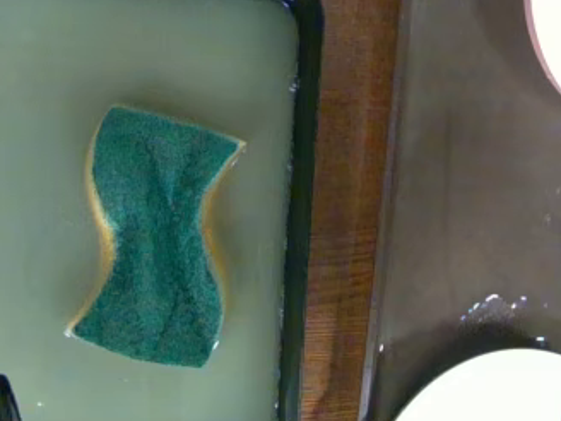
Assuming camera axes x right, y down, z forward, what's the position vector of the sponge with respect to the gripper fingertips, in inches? (-2.8, 0.8, 6.7)
